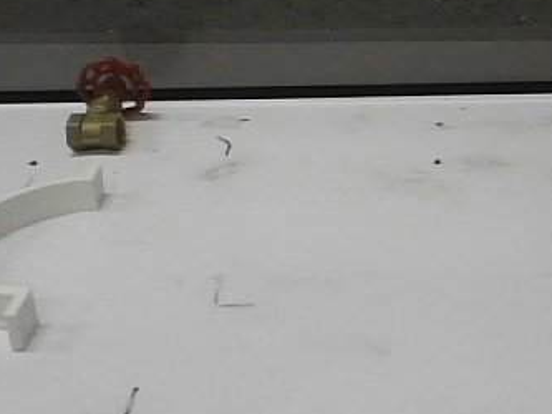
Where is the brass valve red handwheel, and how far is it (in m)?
(111, 86), 0.600 m
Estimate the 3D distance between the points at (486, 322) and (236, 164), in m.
0.23
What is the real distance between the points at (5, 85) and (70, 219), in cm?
24.0
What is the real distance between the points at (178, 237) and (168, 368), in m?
0.12
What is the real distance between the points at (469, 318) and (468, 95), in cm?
30.1
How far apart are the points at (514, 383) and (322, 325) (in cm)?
9.6
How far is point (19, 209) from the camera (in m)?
0.47
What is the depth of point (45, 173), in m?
0.54
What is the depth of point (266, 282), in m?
0.42
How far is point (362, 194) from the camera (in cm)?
51.1
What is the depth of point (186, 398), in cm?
34.4
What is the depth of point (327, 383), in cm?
35.1
